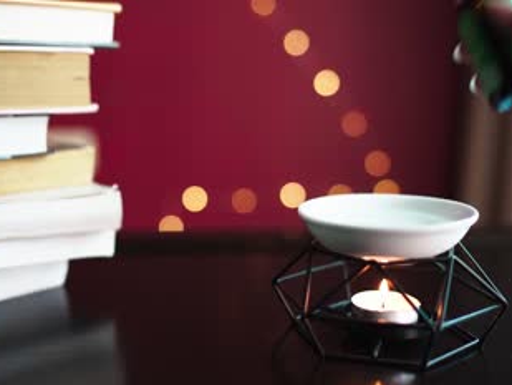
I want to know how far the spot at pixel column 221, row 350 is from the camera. 27.0 in
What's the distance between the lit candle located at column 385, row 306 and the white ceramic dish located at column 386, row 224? 1.8 in
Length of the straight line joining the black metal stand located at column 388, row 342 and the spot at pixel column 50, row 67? 10.6 in
